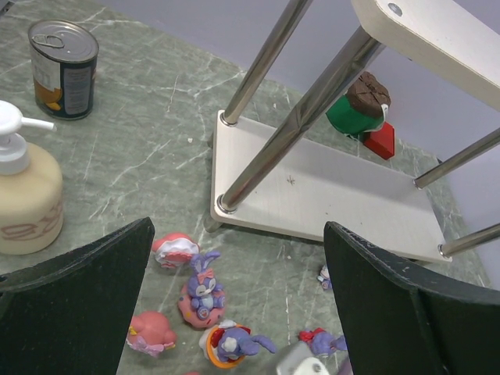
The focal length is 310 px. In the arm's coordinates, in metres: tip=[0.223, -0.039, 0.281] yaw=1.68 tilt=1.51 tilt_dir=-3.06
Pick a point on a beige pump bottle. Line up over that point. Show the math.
Beige pump bottle: at (30, 172)
Spot straight below the gripper: (142, 317)
Error right in the image ~ -0.129 m
Error up in the image ~ 0.087 m
Image right, in the arm's axes = (cos(yaw), sin(yaw)) = (cos(1.68), sin(1.68)) = (-0.109, 0.994)
Image up, in the arm's axes = (-sin(yaw), cos(yaw)) = (-0.994, -0.109)
Move = error right * image right + error up * image up = -0.129 * (-0.109, 0.994) + 0.087 * (-0.994, -0.109) = (-0.072, -0.138) m
New position = tip + move = (0.223, -0.039) + (-0.072, -0.138) = (0.151, -0.177) m
Distance to move = sqrt((-0.072)**2 + (-0.138)**2) = 0.156 m
Already lined up (within 0.02 m)? 0.156 >= 0.02, so no
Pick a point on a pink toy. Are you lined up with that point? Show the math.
Pink toy: at (150, 336)
Spot straight below the gripper: (142, 317)
Error right in the image ~ 0.011 m
Error up in the image ~ -0.017 m
Image right, in the arm's axes = (cos(yaw), sin(yaw)) = (cos(1.68), sin(1.68)) = (-0.109, 0.994)
Image up, in the arm's axes = (-sin(yaw), cos(yaw)) = (-0.994, -0.109)
Move = error right * image right + error up * image up = 0.011 * (-0.109, 0.994) + (-0.017) * (-0.994, -0.109) = (0.016, 0.013) m
New position = tip + move = (0.223, -0.039) + (0.016, 0.013) = (0.239, -0.026) m
Distance to move = sqrt(0.016**2 + 0.013**2) = 0.021 m
Lined up (within 0.02 m)? 0.021 >= 0.02, so no
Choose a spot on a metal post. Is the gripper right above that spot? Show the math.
Metal post: at (292, 15)
Spot straight below the gripper: (142, 317)
Error right in the image ~ 0.065 m
Error up in the image ~ 0.300 m
Image right, in the arm's axes = (cos(yaw), sin(yaw)) = (cos(1.68), sin(1.68)) = (-0.109, 0.994)
Image up, in the arm's axes = (-sin(yaw), cos(yaw)) = (-0.994, -0.109)
Move = error right * image right + error up * image up = 0.065 * (-0.109, 0.994) + 0.300 * (-0.994, -0.109) = (-0.305, 0.032) m
New position = tip + move = (0.223, -0.039) + (-0.305, 0.032) = (-0.082, -0.007) m
Distance to move = sqrt((-0.305)**2 + 0.032**2) = 0.307 m
Lined up (within 0.02 m)? 0.307 >= 0.02, so no
